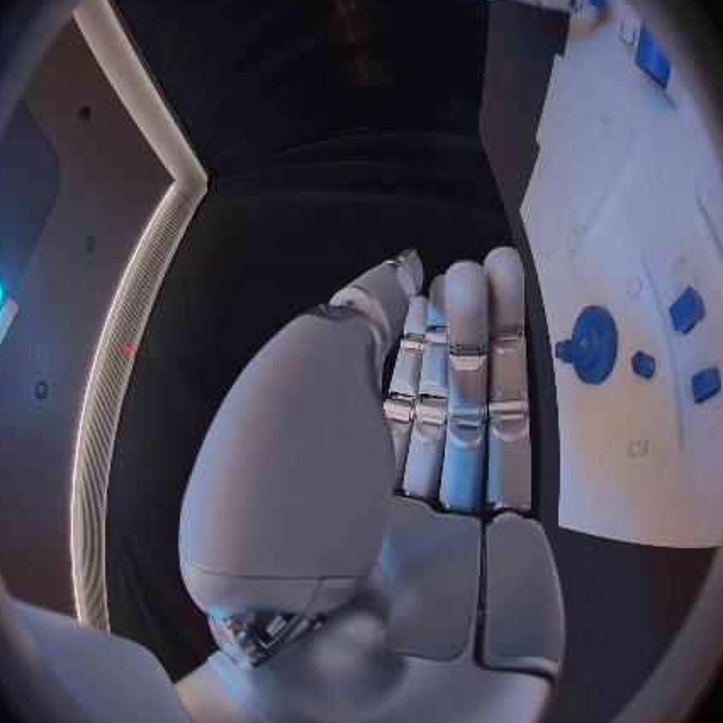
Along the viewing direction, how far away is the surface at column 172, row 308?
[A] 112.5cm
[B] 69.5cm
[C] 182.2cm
A
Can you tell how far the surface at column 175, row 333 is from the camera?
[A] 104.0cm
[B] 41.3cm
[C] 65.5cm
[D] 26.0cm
A
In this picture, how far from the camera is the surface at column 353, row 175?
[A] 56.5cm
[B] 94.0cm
B
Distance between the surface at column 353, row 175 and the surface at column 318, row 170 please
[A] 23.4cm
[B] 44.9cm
A
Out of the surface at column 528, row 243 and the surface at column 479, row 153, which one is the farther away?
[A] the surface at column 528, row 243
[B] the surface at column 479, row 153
B
